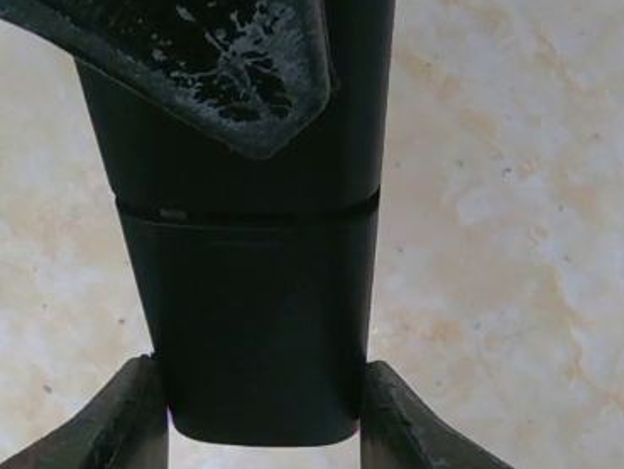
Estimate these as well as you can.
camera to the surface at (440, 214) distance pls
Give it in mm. About 310 millimeters
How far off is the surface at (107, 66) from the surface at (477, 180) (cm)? About 25.0 centimeters
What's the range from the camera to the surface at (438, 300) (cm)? About 31.7 centimeters
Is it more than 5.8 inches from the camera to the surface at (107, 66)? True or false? False
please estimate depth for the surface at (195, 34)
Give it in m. About 0.074 meters
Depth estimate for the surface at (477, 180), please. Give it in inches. About 12.1 inches
